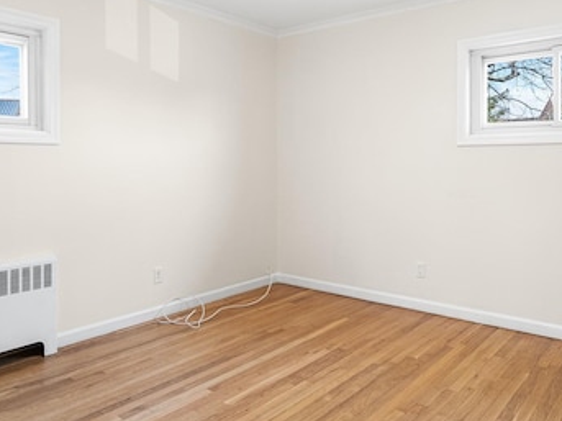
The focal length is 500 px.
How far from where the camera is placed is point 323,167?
468cm

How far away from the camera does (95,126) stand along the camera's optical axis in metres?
3.46

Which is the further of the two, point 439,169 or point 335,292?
point 335,292

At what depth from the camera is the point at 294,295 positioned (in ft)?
15.3

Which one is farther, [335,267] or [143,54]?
[335,267]

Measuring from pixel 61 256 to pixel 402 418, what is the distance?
2328 mm

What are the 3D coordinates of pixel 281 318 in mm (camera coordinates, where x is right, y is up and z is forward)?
(-2, -844, 3998)

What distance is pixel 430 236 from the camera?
407 centimetres

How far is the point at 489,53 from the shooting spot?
3.76 m

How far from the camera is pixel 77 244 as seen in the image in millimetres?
3412

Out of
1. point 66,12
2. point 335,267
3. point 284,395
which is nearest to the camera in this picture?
point 284,395

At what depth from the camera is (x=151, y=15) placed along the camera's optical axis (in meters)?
3.74

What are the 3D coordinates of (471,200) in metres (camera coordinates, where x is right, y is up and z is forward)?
(1.45, 0.08, 3.83)

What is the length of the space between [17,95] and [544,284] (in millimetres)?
3805

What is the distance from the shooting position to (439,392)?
109 inches

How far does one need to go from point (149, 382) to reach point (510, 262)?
262 cm

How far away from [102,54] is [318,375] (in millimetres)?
2588

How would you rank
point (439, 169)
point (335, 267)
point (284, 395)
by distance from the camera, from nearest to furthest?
point (284, 395) → point (439, 169) → point (335, 267)

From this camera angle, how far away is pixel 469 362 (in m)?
3.15

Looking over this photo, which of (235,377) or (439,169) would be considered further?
(439,169)

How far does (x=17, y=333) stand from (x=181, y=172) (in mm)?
1669

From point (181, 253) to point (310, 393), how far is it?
1826 mm

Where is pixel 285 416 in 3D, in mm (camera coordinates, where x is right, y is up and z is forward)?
(22, -994, 2490)
